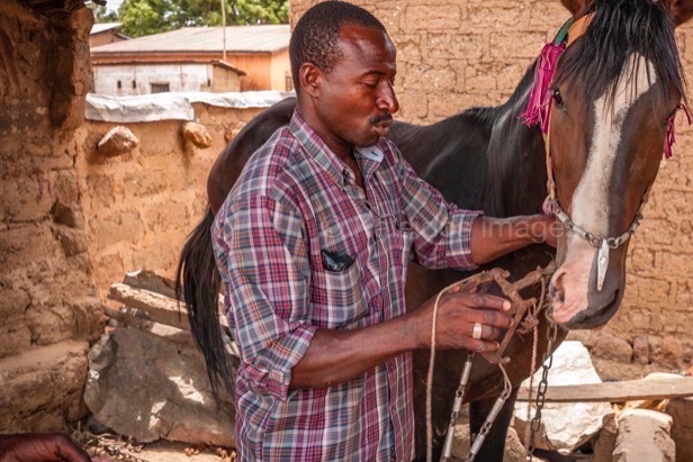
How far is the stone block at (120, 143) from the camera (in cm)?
578.1
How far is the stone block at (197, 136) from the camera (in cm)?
704.7
